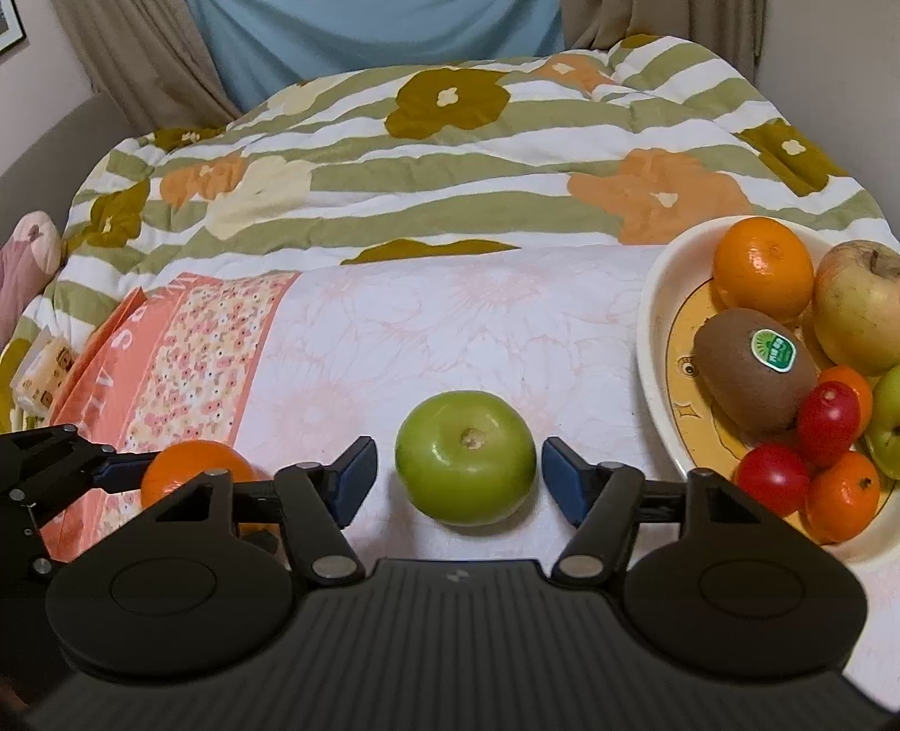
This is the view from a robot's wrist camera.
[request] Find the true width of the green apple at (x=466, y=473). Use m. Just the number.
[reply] 0.051
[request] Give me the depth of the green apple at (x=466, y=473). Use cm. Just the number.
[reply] 13.6
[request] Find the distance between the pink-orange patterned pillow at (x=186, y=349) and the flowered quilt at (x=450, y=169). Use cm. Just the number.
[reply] 50.0
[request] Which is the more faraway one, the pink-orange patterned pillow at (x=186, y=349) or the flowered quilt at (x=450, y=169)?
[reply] flowered quilt
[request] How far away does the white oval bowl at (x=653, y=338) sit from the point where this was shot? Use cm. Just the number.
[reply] 17.0
